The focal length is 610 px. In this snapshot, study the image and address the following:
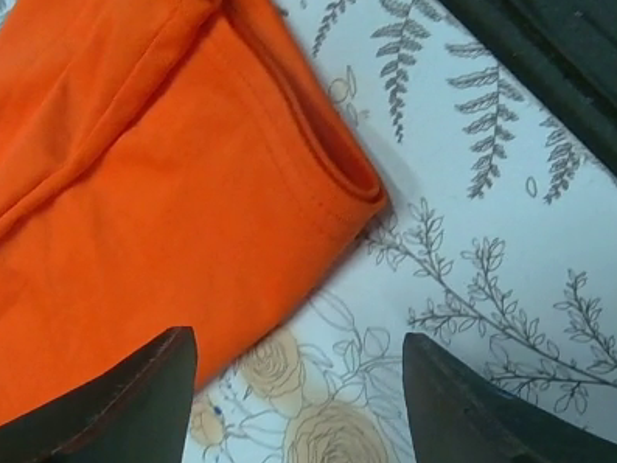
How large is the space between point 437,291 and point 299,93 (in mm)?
75

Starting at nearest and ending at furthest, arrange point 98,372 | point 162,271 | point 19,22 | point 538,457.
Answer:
point 538,457, point 162,271, point 98,372, point 19,22

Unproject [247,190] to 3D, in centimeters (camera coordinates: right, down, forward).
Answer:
(-2.0, -1.3, 20.0)

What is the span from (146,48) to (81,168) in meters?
0.06

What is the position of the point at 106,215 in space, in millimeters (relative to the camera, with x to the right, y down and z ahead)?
(-81, -6, 245)

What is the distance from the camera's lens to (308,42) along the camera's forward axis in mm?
201

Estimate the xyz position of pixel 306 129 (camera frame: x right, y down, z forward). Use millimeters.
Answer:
(0, -29, 179)

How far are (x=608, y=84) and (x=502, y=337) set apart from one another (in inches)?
2.67

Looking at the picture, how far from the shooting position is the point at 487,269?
0.16 meters

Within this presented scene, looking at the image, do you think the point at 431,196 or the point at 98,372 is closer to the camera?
the point at 431,196

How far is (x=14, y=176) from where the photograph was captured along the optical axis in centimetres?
25.9

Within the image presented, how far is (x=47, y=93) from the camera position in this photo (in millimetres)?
266

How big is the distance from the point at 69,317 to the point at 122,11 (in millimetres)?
125

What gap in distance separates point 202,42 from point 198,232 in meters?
0.07

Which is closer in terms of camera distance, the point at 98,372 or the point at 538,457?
the point at 538,457

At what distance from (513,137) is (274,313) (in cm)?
8.8

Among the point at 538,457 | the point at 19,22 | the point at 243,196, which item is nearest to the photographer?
the point at 538,457

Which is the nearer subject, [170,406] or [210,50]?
[170,406]

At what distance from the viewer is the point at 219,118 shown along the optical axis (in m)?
0.21

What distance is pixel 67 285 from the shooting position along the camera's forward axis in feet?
0.84

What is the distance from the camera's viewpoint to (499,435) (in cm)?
8.2

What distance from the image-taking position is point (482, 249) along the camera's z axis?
164mm

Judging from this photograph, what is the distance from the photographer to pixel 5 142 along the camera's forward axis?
28.7 centimetres
